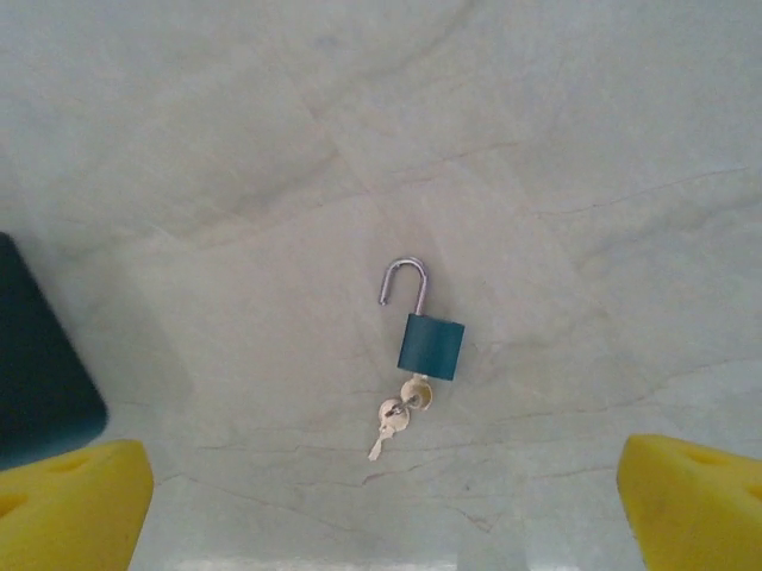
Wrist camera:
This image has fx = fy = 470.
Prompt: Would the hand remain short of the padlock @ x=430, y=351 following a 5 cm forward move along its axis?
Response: Yes.

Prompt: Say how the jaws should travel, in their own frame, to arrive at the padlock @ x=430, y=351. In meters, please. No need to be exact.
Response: Right 0.02 m / down 0.04 m / forward 0.10 m.

